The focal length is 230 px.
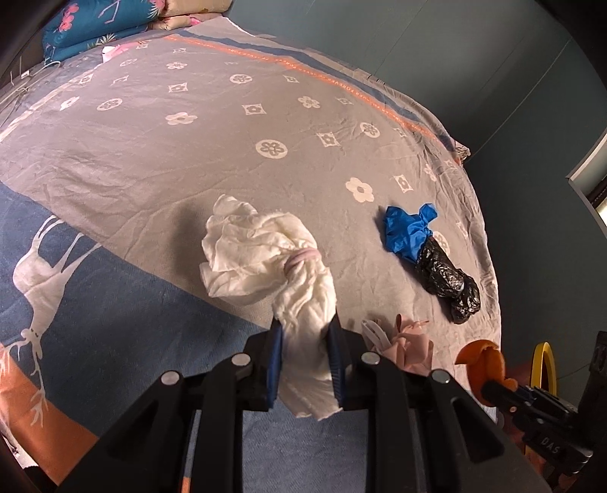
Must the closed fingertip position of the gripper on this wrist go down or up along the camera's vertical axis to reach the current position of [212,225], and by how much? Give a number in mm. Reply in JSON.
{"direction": "up", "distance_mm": 55}

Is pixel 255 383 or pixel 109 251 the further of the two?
pixel 109 251

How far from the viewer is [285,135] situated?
1.020 ft

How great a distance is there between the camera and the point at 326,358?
105 mm

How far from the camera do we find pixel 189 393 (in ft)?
0.212

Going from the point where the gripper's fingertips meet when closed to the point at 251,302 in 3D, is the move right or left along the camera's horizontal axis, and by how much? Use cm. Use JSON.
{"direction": "left", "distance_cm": 3.0}

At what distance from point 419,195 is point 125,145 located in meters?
0.462

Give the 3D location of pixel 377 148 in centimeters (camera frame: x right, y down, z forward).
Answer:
(13.5, -20.1, 38.1)

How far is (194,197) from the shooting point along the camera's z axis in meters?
0.205

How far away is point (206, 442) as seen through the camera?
0.042 m

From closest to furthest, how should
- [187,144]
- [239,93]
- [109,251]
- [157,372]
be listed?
[157,372]
[109,251]
[187,144]
[239,93]

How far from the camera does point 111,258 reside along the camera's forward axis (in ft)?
0.461

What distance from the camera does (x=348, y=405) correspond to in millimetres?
66

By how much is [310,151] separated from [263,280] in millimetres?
252

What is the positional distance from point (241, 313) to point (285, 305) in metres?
0.073

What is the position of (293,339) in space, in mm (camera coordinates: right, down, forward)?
(-5, 38, 106)

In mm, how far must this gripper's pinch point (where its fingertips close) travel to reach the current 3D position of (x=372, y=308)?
111

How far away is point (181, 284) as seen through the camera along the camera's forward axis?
6.32 inches

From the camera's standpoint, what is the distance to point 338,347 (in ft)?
0.287

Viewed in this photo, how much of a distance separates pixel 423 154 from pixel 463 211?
0.523 ft

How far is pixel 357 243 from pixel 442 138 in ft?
2.017

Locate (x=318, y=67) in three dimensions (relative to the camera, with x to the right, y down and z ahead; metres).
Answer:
(0.043, -0.561, 0.515)

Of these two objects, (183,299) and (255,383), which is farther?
(183,299)

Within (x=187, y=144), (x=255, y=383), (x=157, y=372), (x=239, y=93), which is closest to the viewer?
(x=255, y=383)

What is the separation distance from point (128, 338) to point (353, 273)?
207mm

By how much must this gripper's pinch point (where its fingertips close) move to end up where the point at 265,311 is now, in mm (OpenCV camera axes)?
(-29, 7, 46)

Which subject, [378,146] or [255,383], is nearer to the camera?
[255,383]
